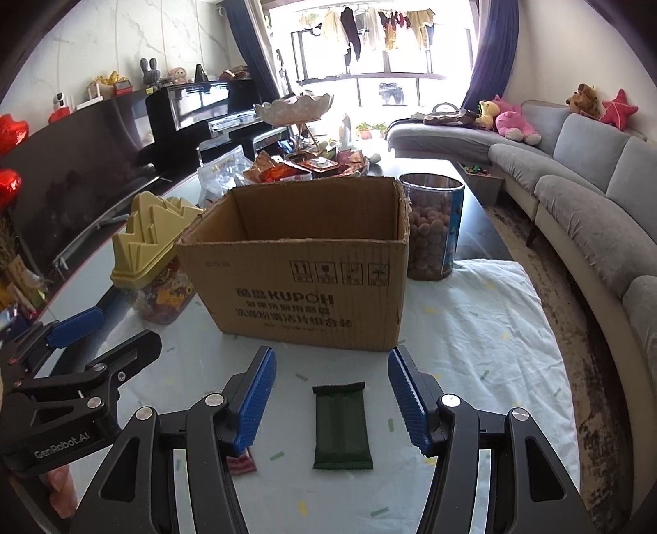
Q1. Find the real distance, not the image one, between point (304,67) and point (443,412). In m, please. Answer in a sentence.
A1. A straight line from point (304,67) to point (443,412) would be 4.51 m long.

Q2. Depth to point (442,158), please. In m, please. Answer in a sentence.
A2. The range from the camera to point (442,158) is 1.50 m.

Q3. Work out how far point (317,70) is from the camera's viewpoint. In m, please. Answer in a sentence.
A3. Looking through the camera, point (317,70) is about 2.95 m away.

Q4. If I'm looking through this camera, how far away is point (457,163), in m? Answer in a sentence.
A4. From the viewpoint of this photo, point (457,163) is 1.46 m away.

Q5. Say which is nearer to the lens: point (299,467) or point (304,67). Answer in a sentence.
A5. Between point (299,467) and point (304,67), the one that comes first in depth is point (299,467).

Q6. how far away is point (339,491) from the camera in this shot
In m, please. Answer in a sentence.
A6. By my estimate, point (339,491) is 0.17 m from the camera.

